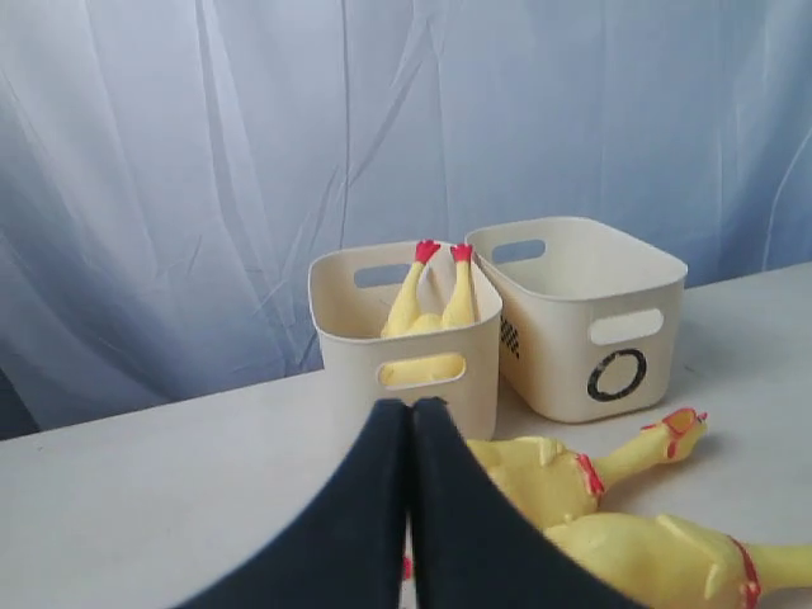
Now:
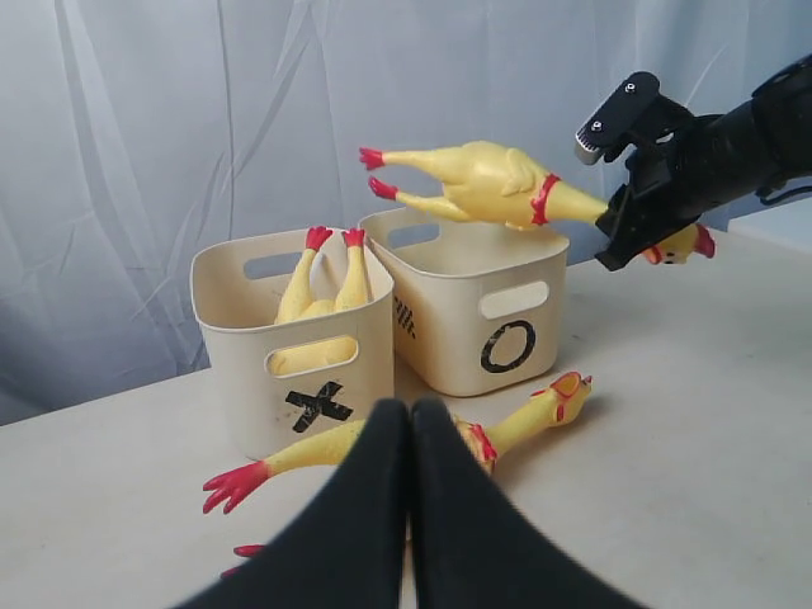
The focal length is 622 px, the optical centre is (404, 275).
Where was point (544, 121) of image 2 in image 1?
[663, 137]
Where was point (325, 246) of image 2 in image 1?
[432, 260]
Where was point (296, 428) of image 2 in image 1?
hidden
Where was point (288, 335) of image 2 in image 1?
[399, 349]
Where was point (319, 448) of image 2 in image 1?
hidden
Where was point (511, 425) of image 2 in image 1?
[620, 458]
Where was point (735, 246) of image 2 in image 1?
out of view
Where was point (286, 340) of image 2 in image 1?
[396, 353]
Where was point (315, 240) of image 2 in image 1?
[423, 253]
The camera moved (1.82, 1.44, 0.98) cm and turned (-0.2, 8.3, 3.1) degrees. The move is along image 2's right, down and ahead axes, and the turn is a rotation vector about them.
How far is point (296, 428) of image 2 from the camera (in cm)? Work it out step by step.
Same point in image 1: hidden, so can't triangulate
Depth ~ 55.4 cm
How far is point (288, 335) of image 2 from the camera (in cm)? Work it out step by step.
Same point in image 1: (399, 349)
Lens distortion: small
Corrected for the turn = (399, 349) rotated by (0.2, -8.3, -3.1) degrees = (312, 350)
Disparity in x = 312 - 288 = 24 px
Pixels from centre = 312 - 404 = -92 px
Depth = (focal length * move right - pixels from centre * move ahead) / disparity = (622 * 1.82 - (-92) * 0.98) / 24 = (1132.04 - (-90.16)) / 24 = 1222.2 / 24 = 50.9 cm
